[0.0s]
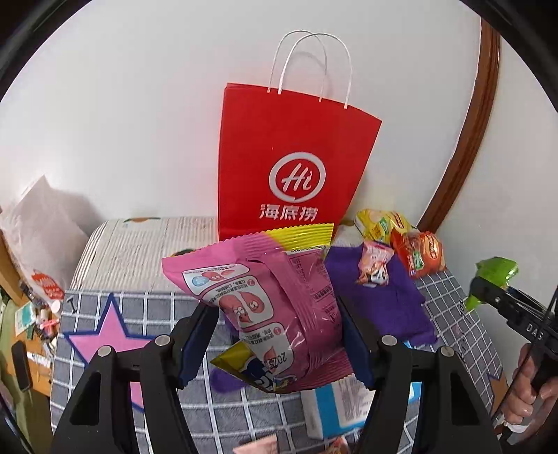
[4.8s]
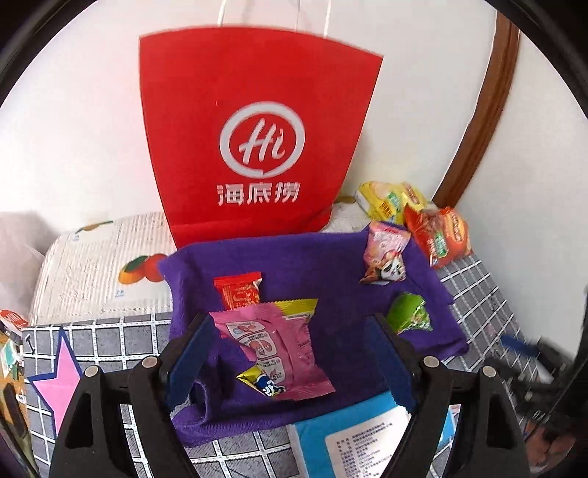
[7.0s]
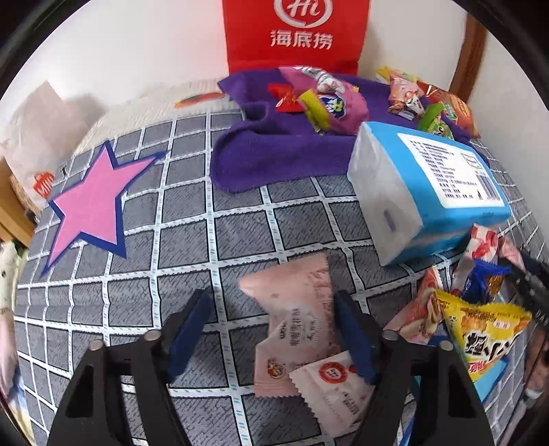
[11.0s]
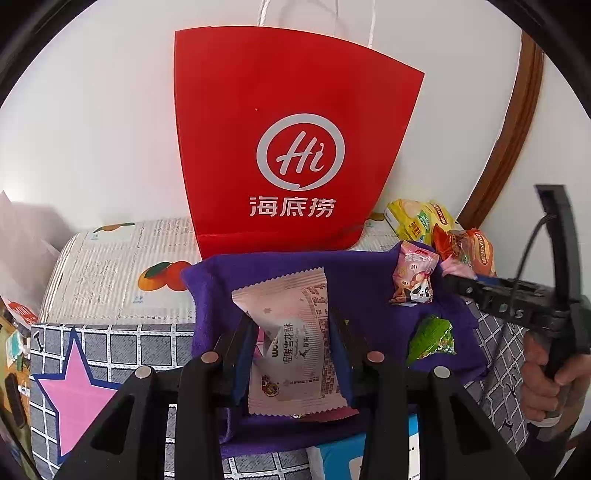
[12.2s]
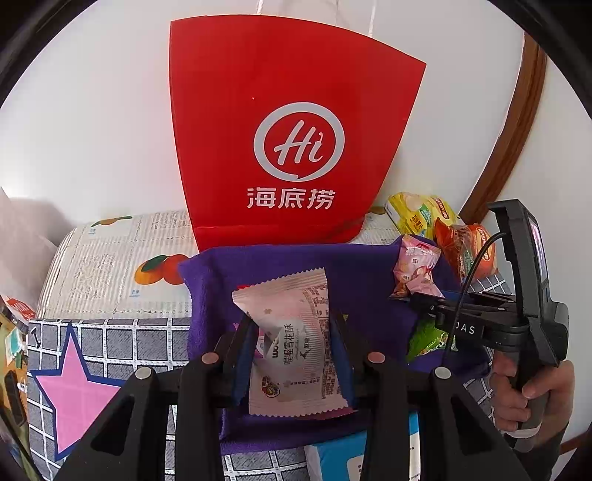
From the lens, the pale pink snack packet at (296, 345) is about 9.7 centimetres away.
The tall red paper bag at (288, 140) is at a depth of 18.3 centimetres.
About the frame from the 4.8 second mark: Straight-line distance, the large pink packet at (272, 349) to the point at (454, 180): 66.2 centimetres.
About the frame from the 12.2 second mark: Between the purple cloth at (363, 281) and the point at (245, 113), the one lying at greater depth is the purple cloth at (363, 281).
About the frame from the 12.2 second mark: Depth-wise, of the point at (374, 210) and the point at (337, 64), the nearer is the point at (337, 64).
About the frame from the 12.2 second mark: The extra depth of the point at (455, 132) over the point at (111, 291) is 10.6 centimetres.
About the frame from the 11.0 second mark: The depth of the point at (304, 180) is 22.0 centimetres.
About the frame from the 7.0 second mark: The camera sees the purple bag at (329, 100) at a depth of 14.2 centimetres.
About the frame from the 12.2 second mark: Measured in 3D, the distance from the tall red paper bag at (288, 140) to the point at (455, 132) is 40.6 centimetres.
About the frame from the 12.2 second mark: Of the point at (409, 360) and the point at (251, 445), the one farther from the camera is the point at (409, 360).
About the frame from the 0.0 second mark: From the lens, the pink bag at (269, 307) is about 8.9 centimetres away.
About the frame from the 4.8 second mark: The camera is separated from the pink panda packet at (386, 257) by 28.8 centimetres.
